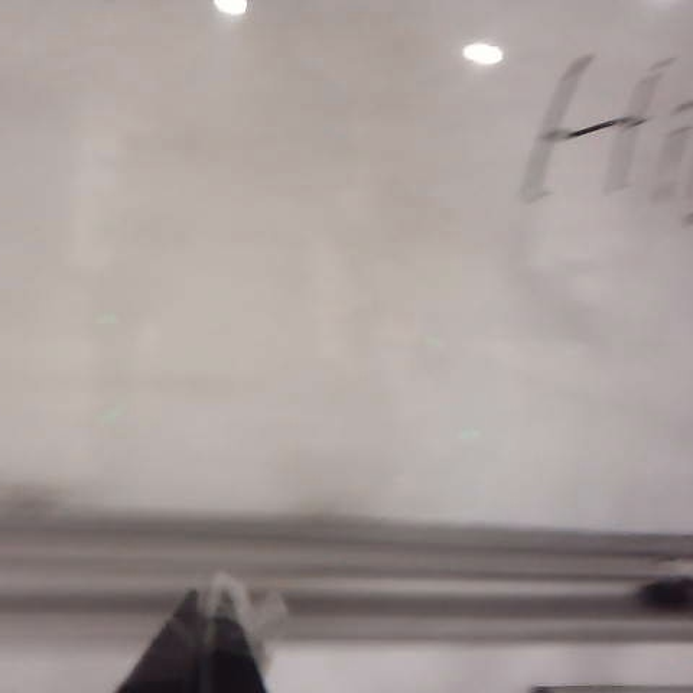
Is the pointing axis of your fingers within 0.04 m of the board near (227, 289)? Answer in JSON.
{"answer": false}
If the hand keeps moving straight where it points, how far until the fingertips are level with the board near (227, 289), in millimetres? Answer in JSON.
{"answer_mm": 309}
